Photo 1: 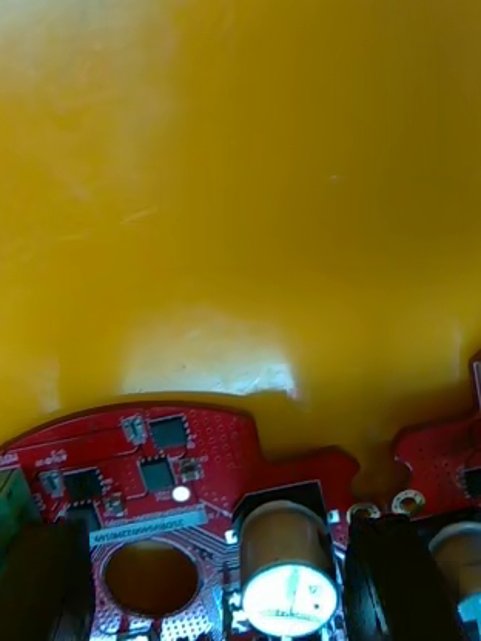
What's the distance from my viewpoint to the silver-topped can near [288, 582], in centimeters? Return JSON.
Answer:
{"answer_cm": 10.3}
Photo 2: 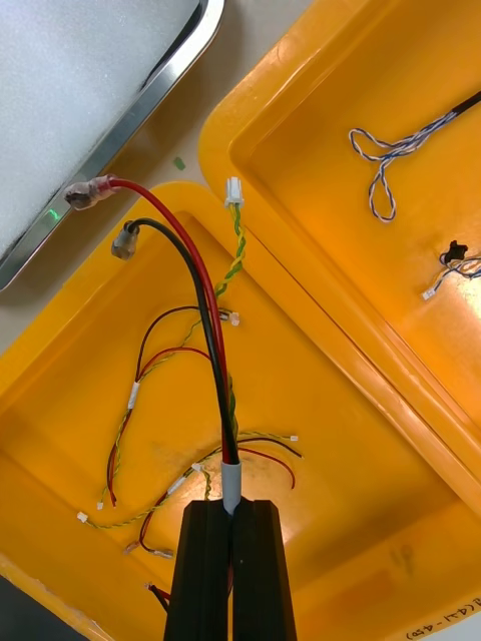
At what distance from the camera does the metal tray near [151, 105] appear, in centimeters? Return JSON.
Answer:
{"answer_cm": 21.1}
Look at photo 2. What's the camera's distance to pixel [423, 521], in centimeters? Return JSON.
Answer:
{"answer_cm": 32.2}
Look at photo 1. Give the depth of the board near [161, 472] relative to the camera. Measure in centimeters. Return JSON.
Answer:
{"answer_cm": 11.3}
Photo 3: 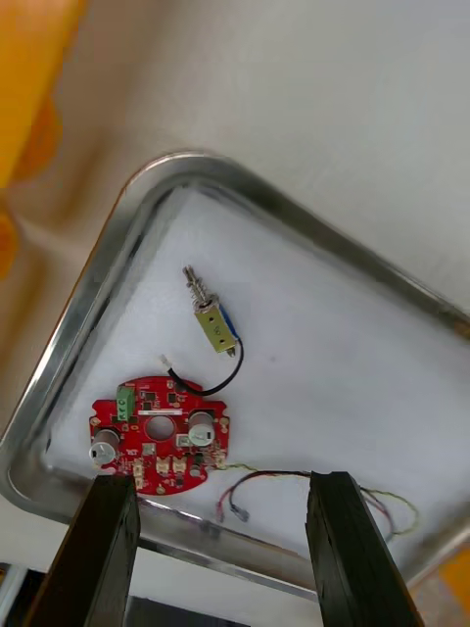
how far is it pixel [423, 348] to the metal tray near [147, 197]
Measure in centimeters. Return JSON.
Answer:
{"answer_cm": 20.0}
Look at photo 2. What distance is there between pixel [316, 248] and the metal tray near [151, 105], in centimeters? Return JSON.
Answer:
{"answer_cm": 12.8}
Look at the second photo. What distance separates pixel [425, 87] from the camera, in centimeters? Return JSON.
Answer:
{"answer_cm": 22.3}
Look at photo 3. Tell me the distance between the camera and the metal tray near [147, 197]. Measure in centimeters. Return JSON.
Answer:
{"answer_cm": 17.5}
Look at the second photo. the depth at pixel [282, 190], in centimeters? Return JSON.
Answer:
{"answer_cm": 24.8}
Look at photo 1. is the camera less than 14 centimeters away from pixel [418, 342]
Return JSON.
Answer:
{"answer": true}
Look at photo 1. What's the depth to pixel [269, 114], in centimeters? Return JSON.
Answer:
{"answer_cm": 8.3}
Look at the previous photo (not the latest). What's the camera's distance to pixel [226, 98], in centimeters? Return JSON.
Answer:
{"answer_cm": 17.6}
